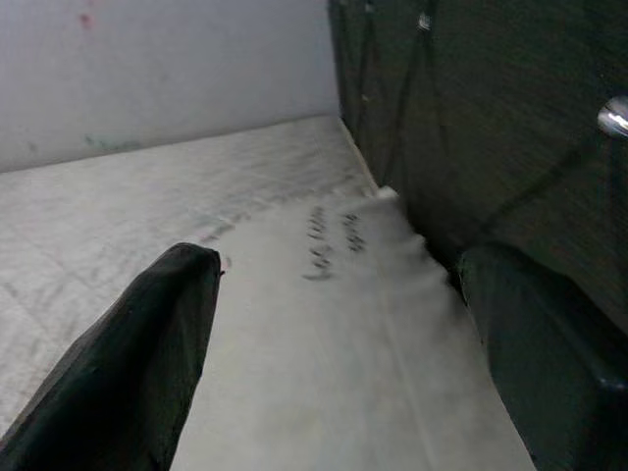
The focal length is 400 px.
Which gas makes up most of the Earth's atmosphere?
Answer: Nitrogen makes up most of the Earth's atmosphere.
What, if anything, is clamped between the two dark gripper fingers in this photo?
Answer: Nothing appears to be clamped between the fingers.
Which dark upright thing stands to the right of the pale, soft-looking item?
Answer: A dark panel with shiny studs
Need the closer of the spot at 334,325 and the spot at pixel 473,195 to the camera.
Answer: The spot at 334,325.
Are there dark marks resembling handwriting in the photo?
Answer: Yes, there are.
